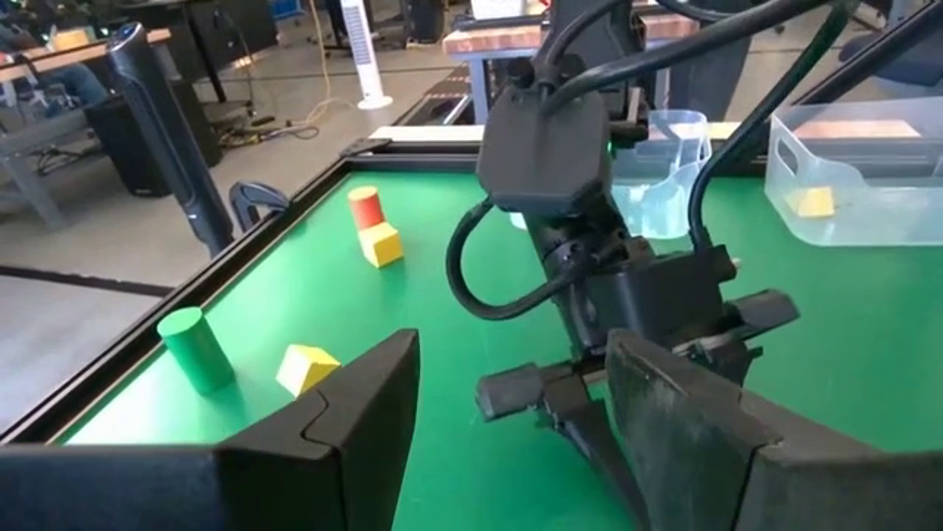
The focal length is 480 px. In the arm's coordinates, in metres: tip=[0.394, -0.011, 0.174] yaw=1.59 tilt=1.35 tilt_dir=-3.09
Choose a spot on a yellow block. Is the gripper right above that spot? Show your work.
Yellow block: at (380, 244)
Where the gripper would land: below the picture
Error right in the picture ≈ -0.121 m
Error up in the picture ≈ 0.320 m
Picture right, in the arm's axes = (cos(yaw), sin(yaw)) = (cos(1.59), sin(1.59)) = (-0.019, 1.000)
Picture up, in the arm's axes = (-sin(yaw), cos(yaw)) = (-1.000, -0.019)
Move = error right * picture right + error up * picture up = -0.121 * (-0.019, 1.000) + 0.320 * (-1.000, -0.019) = (-0.318, -0.127) m
New position = tip + move = (0.394, -0.011) + (-0.318, -0.127) = (0.076, -0.138) m
Distance to move = sqrt((-0.318)^2 + (-0.127)^2) = 0.342 m
Lined up (within 0.02 m)? 0.342 >= 0.02, so no
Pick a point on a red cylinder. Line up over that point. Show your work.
Red cylinder: at (361, 196)
Where the gripper would land: below the picture
Error right in the picture ≈ -0.137 m
Error up in the picture ≈ 0.352 m
Picture right, in the arm's axes = (cos(yaw), sin(yaw)) = (cos(1.59), sin(1.59)) = (-0.019, 1.000)
Picture up, in the arm's axes = (-sin(yaw), cos(yaw)) = (-1.000, -0.019)
Move = error right * picture right + error up * picture up = -0.137 * (-0.019, 1.000) + 0.352 * (-1.000, -0.019) = (-0.349, -0.144) m
New position = tip + move = (0.394, -0.011) + (-0.349, -0.144) = (0.045, -0.155) m
Distance to move = sqrt((-0.349)^2 + (-0.144)^2) = 0.378 m
Lined up already (within 0.02 m)? 0.378 >= 0.02, so no
